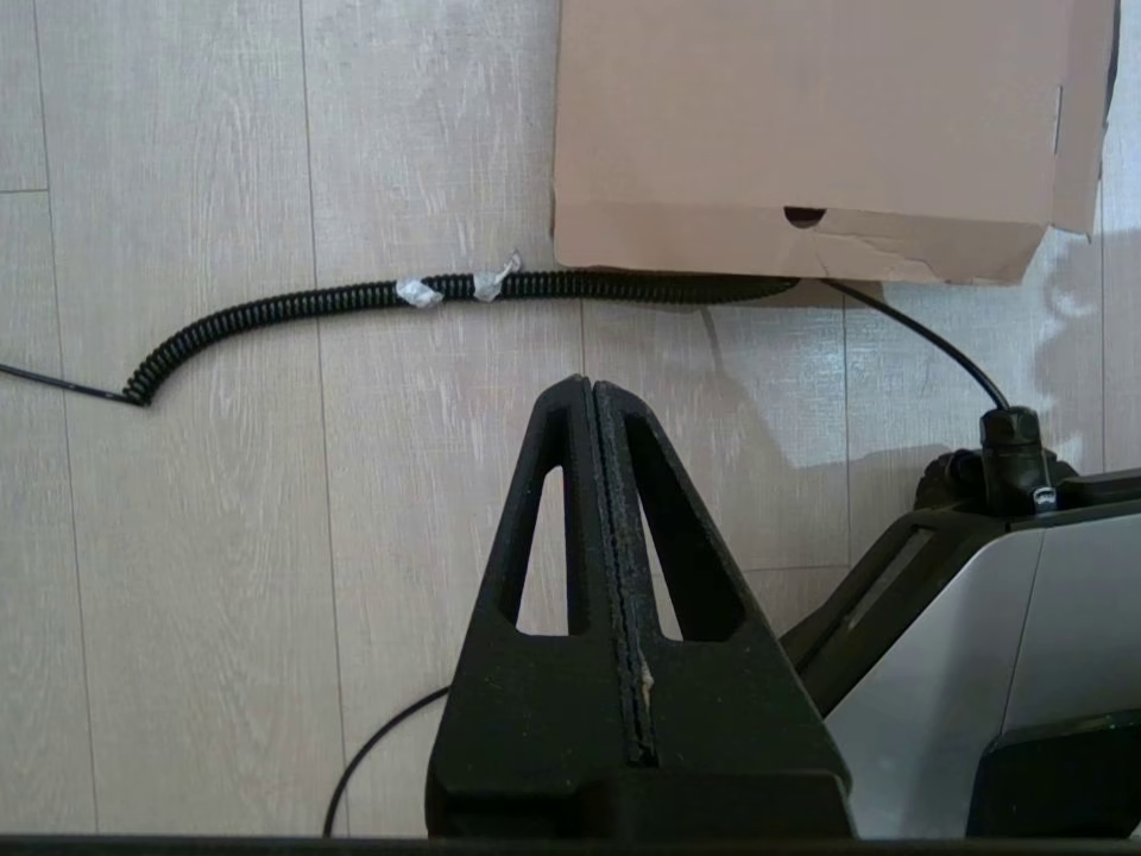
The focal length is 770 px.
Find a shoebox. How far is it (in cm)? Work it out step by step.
Position in the image: (808, 119)
Edges: (555, 142), (1102, 142)
Apparent size = 1102 - 555 = 547 px
Actual size ~ 35.1 cm
Distance from the camera = focal length * actual size / apparent size = 770 * 35.1 / 547 = 49.4 cm
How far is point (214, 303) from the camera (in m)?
0.606
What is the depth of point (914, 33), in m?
0.463
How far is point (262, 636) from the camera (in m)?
0.622
